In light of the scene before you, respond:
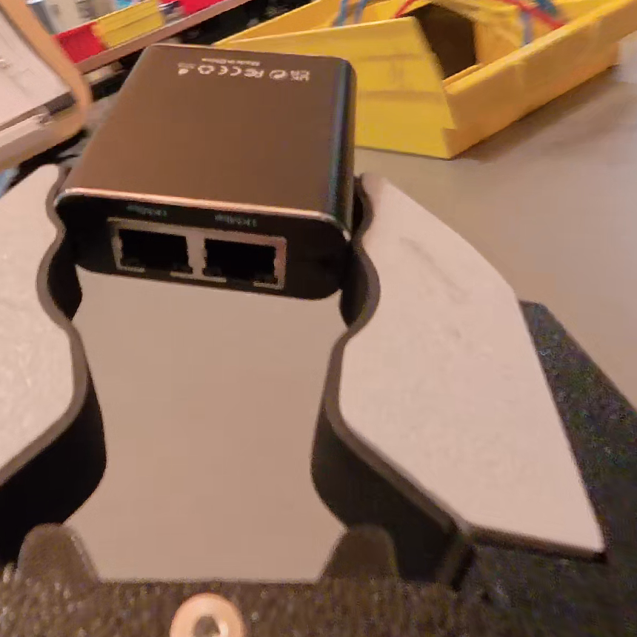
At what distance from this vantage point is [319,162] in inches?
4.23

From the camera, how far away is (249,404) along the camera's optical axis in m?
0.264

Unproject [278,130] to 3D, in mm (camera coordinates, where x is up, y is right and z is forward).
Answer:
(37, -9, 112)

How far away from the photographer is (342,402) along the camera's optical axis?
0.255 feet

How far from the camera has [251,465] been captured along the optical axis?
235 millimetres

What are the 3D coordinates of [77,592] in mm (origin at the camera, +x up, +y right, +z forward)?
(-23, -22, 53)

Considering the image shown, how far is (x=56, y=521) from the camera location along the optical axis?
73 mm

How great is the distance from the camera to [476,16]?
1.710 ft

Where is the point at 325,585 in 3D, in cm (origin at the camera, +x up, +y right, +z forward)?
(-2.3, 0.0, 5.8)

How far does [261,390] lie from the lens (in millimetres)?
269

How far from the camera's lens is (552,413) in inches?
3.20

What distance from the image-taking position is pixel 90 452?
2.98 inches
